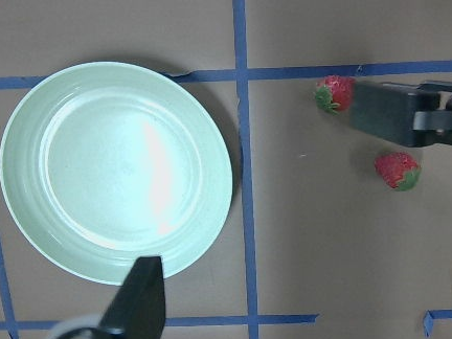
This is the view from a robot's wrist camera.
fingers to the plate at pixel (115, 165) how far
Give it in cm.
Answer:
Approx. 31.1cm
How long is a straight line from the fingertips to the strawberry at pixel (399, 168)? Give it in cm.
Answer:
Approx. 26.4cm
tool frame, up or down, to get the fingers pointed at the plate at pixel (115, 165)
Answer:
Down
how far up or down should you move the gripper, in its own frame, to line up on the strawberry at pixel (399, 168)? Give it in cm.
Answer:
Down 2.9cm
